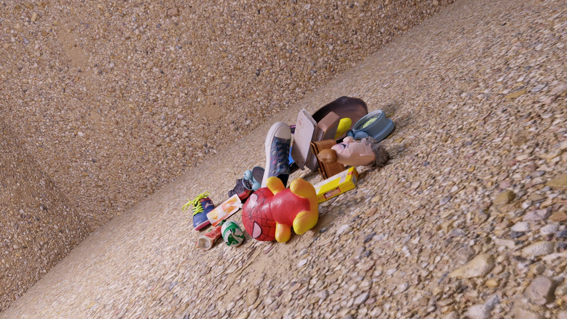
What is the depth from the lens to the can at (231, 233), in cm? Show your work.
Edge pixels: (232, 220), (232, 246)
Real size across the view ≈ 7.0 cm
Apparent size = 246 - 220 = 26 px
Focal length ≈ 410 px
Distance from the camera = focal length * real size / apparent size = 410 * 7.0 / 26 = 110.4 cm
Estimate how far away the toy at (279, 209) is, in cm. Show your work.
Edge pixels: (242, 210), (318, 210)
Real size across the view ≈ 17.4 cm
Apparent size = 318 - 242 = 76 px
Distance from the camera = focal length * real size / apparent size = 410 * 17.4 / 76 = 93.9 cm
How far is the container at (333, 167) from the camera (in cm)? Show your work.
Edge pixels: (321, 140), (333, 175)
Real size across the view ≈ 9.8 cm
Apparent size = sqrt((333 - 321)^2 + (175 - 140)^2) = 37 px
Distance from the camera = focal length * real size / apparent size = 410 * 9.8 / 37 = 108.6 cm
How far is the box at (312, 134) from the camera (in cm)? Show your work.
Edge pixels: (329, 112), (315, 170)
Real size across the view ≈ 17.2 cm
Apparent size = sqrt((329 - 315)^2 + (170 - 112)^2) = 60 px
Distance from the camera = focal length * real size / apparent size = 410 * 17.2 / 60 = 117.5 cm
